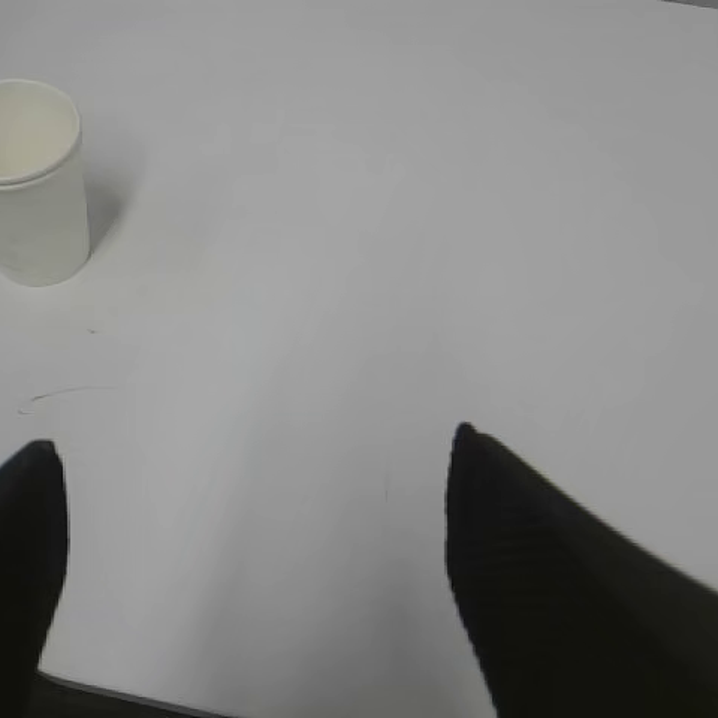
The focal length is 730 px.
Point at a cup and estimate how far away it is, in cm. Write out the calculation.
Location: (8, 138)
Edge pixels: (0, 81), (15, 280)
Size in the image = √((15 − 0)² + (280 − 81)²) = 200 px
Real size ≈ 10.3 cm
Distance = focal length × real size ÷ size in the image = 730 × 10.3 ÷ 200 = 37.6 cm
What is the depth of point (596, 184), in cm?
48.2
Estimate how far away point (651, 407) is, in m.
0.38
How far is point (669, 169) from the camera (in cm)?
49.5
